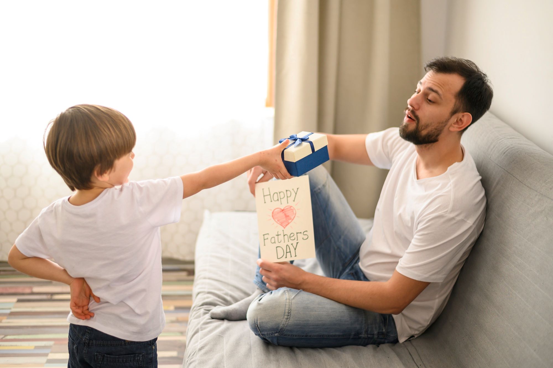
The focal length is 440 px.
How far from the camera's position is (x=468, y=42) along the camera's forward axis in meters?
1.92

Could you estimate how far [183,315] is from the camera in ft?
6.66

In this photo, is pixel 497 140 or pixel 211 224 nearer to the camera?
pixel 497 140

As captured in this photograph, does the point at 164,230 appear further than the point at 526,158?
Yes

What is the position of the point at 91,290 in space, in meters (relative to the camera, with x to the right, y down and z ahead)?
(-0.45, 0.26, 1.08)

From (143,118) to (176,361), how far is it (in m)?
1.22

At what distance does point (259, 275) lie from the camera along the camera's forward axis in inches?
58.4

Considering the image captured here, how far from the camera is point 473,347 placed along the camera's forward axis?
1165 mm

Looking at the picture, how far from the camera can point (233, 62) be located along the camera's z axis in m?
2.28

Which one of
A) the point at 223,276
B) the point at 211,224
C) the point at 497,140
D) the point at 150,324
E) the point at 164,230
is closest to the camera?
the point at 150,324

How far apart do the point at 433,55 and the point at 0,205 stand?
2394mm

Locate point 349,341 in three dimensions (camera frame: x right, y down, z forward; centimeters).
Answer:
(21, 46, 128)

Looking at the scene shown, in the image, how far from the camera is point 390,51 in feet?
7.21

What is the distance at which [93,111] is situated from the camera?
3.26 ft

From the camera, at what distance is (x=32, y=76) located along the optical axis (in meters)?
2.22

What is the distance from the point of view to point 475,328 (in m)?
1.18

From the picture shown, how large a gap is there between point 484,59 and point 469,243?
2.92 ft

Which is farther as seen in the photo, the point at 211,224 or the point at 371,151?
the point at 211,224

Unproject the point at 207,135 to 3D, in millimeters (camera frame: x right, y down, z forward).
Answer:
(-370, -259, 2373)

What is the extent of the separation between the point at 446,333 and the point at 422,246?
0.30 m

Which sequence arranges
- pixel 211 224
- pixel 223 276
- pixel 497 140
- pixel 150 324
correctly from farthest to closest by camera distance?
pixel 211 224, pixel 223 276, pixel 497 140, pixel 150 324

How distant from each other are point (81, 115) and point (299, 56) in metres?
1.30

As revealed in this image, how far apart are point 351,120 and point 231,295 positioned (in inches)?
44.6
